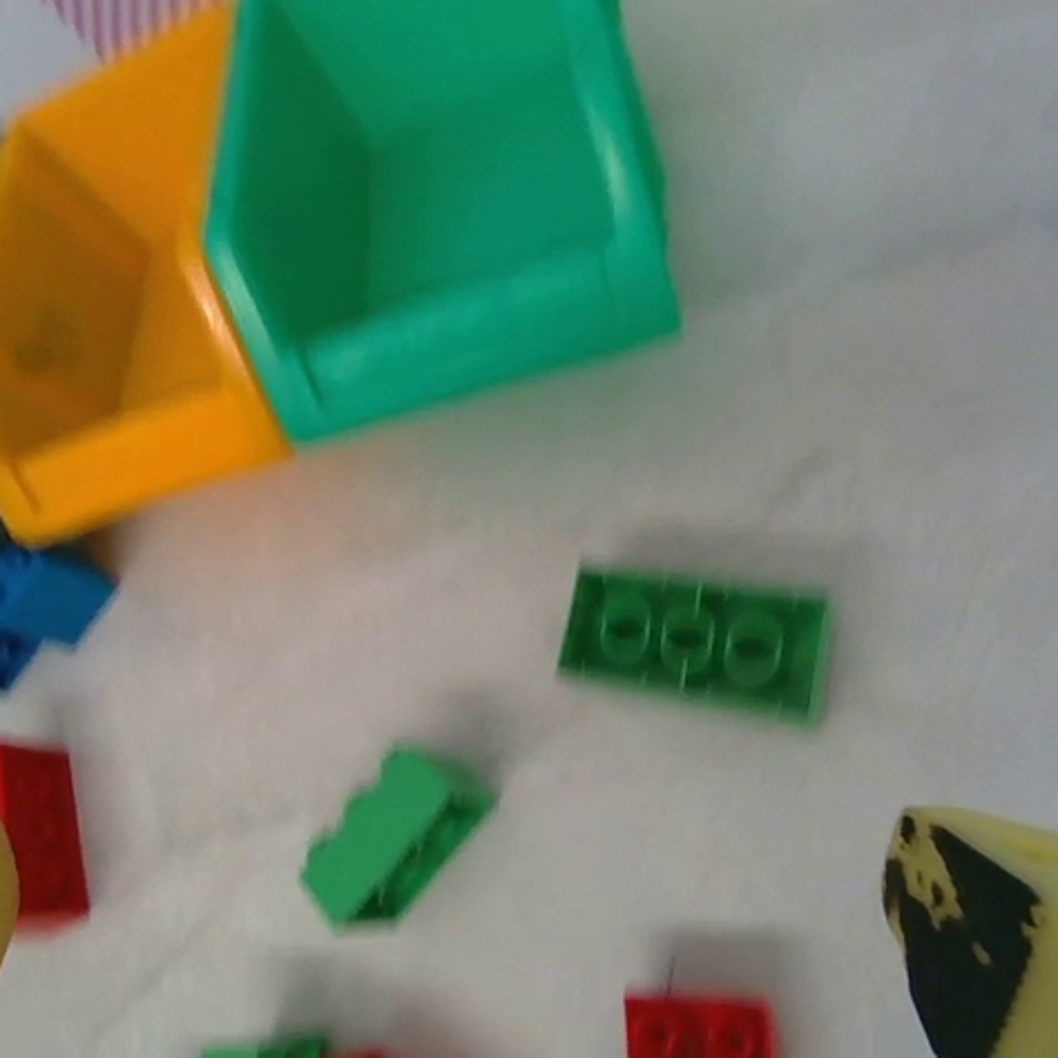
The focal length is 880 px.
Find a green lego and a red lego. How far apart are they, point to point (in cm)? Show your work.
Green lego: at (367, 869), depth ≈ 22.6 cm
Red lego: at (14, 780), depth ≈ 30.5 cm
Offset in the image plane ≈ 13.0 cm
Depth offset = 30.5 - 22.6 = 7.9 cm
Straight-line distance = √(offset in the image plane² + depth offset²) = √(13.0² + 7.9²) = 15.2 cm
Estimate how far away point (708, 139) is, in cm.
29.5
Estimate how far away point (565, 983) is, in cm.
22.5
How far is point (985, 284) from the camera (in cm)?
23.7
